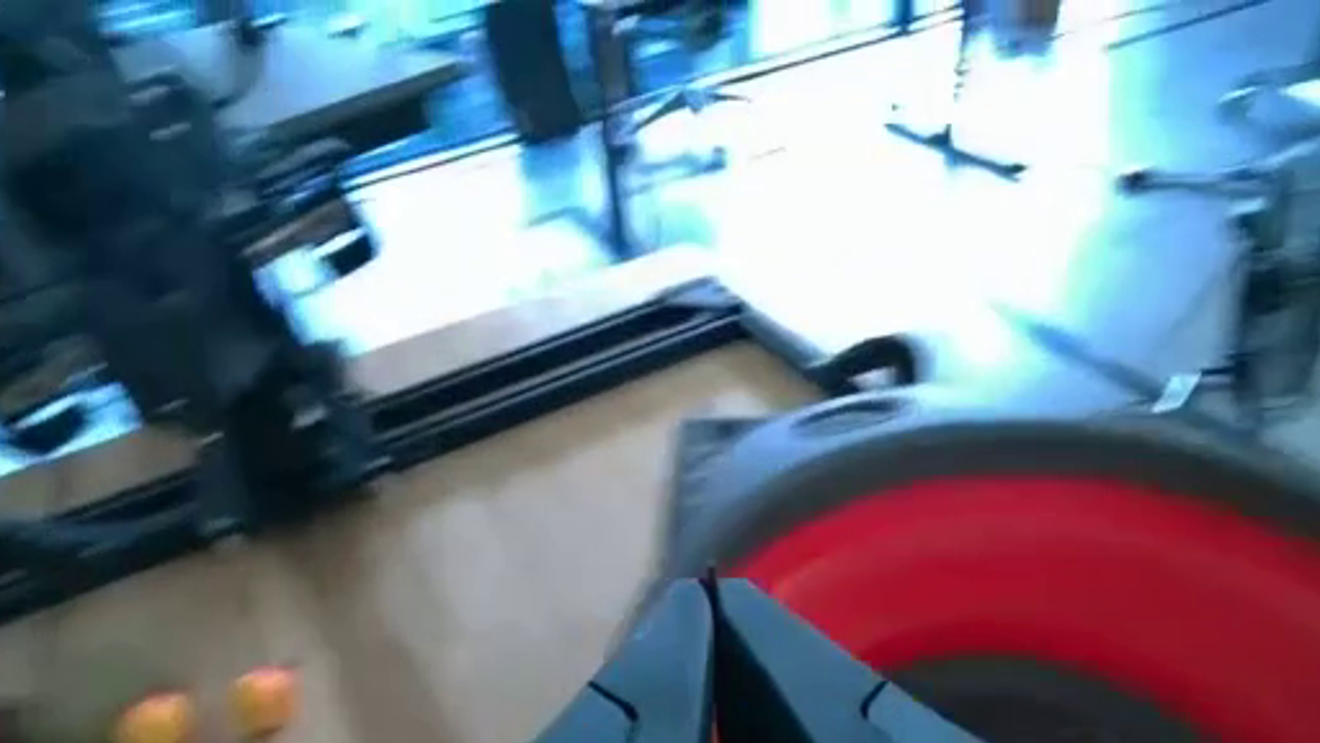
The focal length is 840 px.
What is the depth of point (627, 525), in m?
0.534
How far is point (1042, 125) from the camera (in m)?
3.162
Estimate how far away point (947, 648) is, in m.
0.254
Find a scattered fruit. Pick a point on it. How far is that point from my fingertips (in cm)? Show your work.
Where the fingertips would meet: at (721, 606), depth: about 10.9 cm
Scattered fruit: at (266, 687), depth: about 43.8 cm
Forward = object depth - fingertip depth = 43.8 - 10.9 = 32.9 cm
Right of the fingertips: about -20.8 cm
Down from the fingertips: about 9.9 cm
Distance = sqrt(forward^2 + right^2 + down^2) = sqrt(32.9^2 + (-20.8)^2 + 9.9^2) = 40.2 cm
